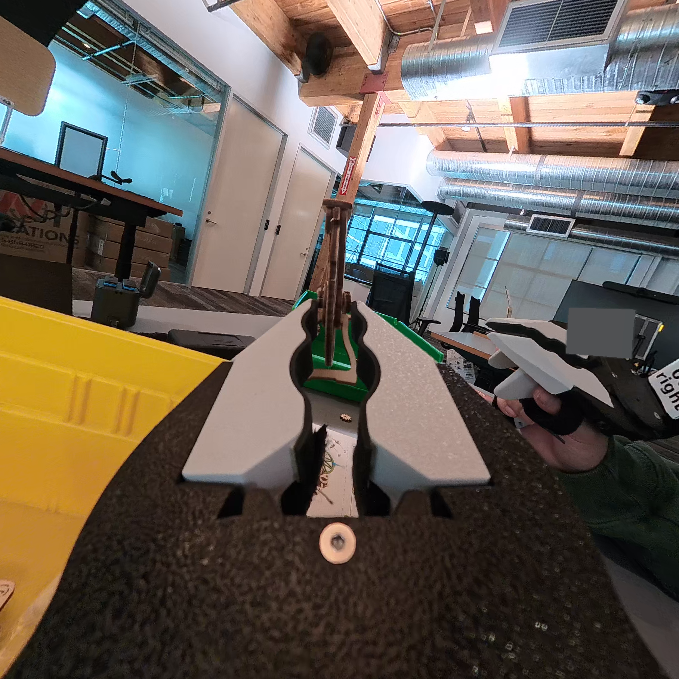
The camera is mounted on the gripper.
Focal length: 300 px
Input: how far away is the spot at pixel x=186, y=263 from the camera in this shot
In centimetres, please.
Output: About 389.2 centimetres
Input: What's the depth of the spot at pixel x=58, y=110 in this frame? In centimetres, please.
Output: About 251.1 centimetres
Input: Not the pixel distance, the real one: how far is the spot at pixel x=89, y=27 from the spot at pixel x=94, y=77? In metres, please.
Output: About 0.356 metres
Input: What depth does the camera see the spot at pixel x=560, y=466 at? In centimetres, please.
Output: About 29.0 centimetres
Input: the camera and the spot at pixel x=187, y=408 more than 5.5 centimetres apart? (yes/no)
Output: Yes
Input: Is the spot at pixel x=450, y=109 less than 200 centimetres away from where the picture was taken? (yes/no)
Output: No
